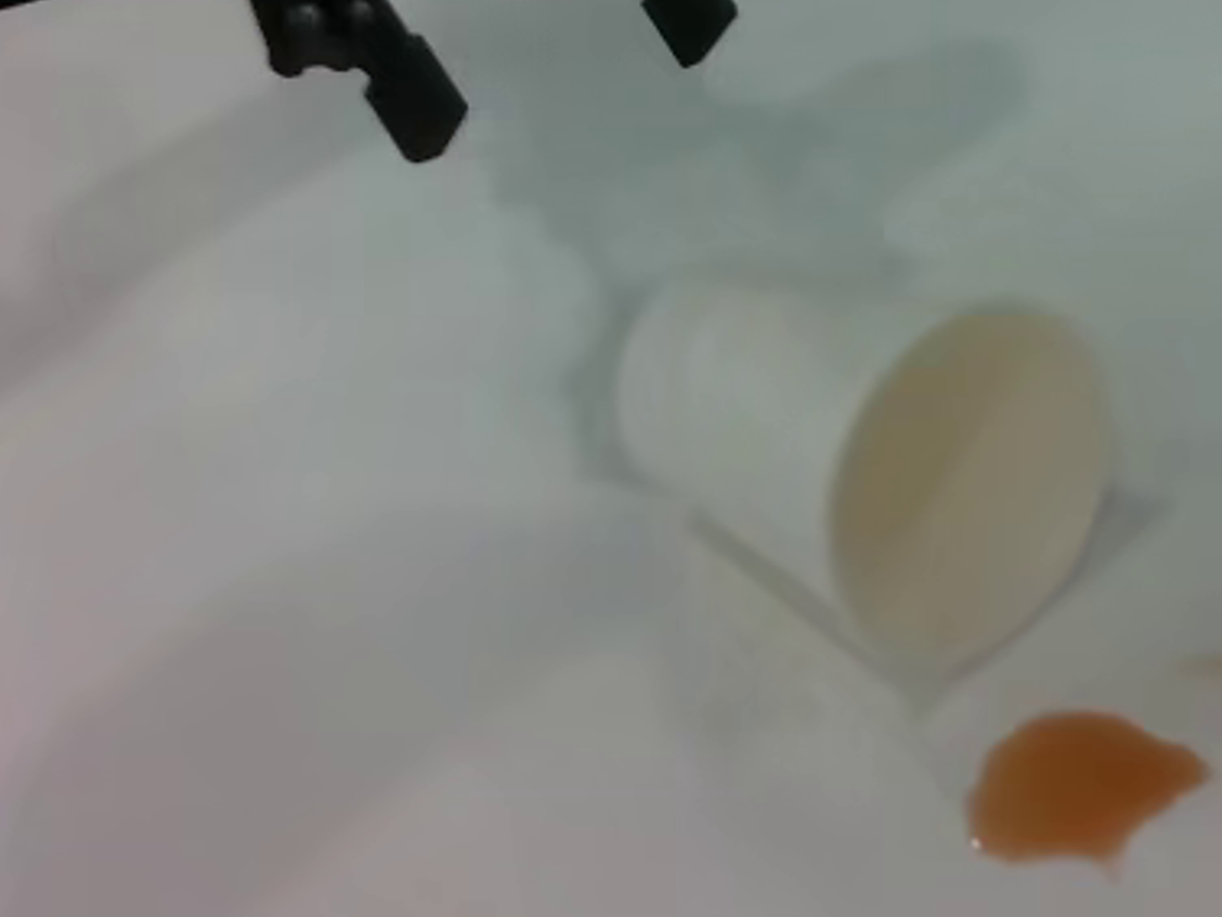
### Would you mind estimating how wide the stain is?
Just about 41 mm.

